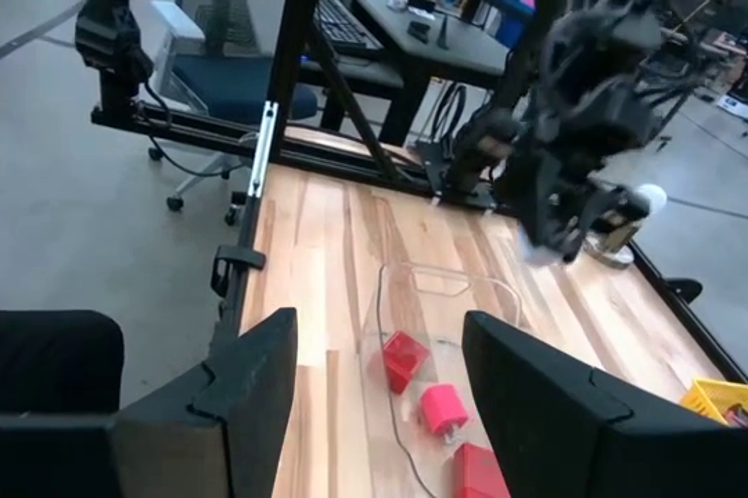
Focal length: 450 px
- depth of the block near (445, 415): 445 mm.
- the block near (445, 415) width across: 41 mm.
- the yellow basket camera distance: 575 mm.
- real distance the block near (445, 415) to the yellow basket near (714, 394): 401 mm.
